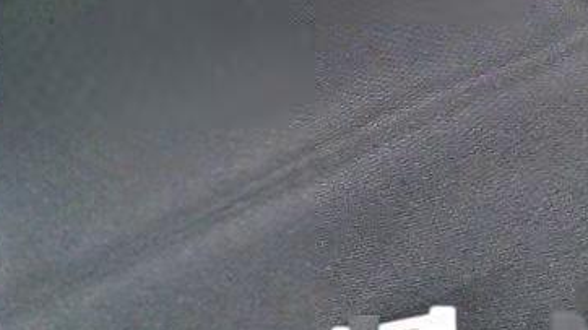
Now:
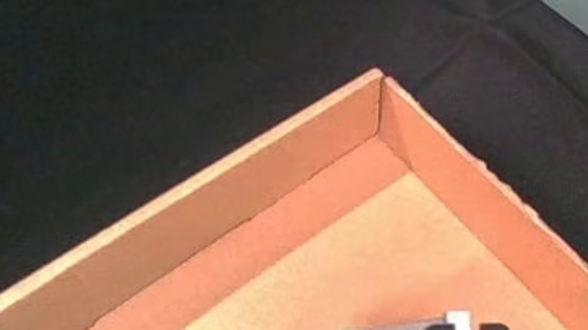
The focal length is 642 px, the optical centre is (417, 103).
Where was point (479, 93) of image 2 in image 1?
out of view
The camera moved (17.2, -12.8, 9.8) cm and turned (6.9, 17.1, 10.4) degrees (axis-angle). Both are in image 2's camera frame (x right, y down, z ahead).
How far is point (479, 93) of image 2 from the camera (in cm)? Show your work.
In image 1: out of view, so can't triangulate
Estimated depth ~ 30.2 cm
